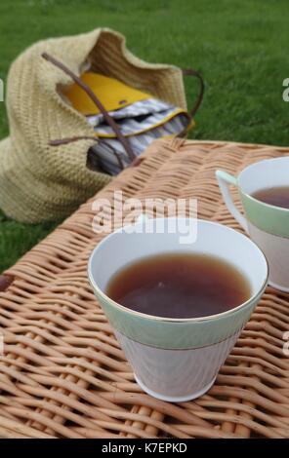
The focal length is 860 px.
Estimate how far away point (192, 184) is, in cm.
69.0
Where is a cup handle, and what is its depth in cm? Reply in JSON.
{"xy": [227, 198], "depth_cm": 58.1}
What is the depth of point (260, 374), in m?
0.493
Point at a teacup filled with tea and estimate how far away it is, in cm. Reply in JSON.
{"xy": [178, 300], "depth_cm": 47.0}
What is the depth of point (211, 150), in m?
0.759
